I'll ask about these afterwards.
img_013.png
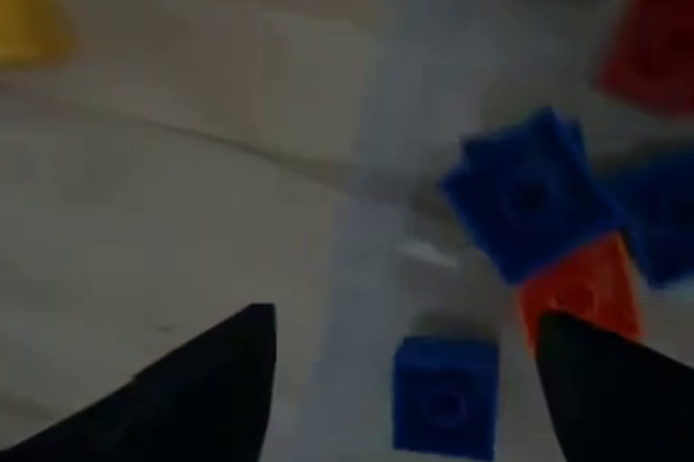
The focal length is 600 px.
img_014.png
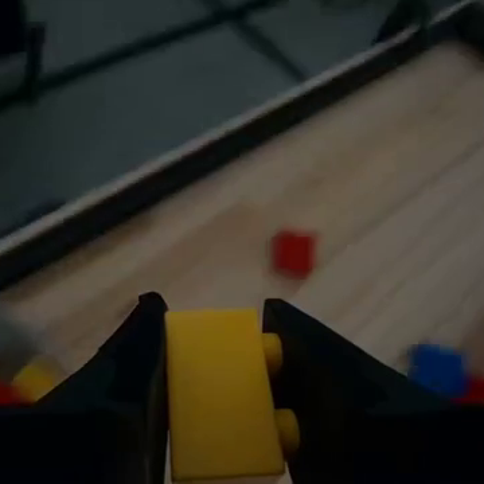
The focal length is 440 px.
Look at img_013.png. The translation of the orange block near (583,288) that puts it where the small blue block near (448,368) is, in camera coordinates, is 3.6 cm to the left, 2.7 cm down and 1.7 cm forward.
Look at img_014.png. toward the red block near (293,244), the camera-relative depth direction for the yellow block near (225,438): farther
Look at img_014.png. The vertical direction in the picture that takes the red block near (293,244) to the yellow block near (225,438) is down.
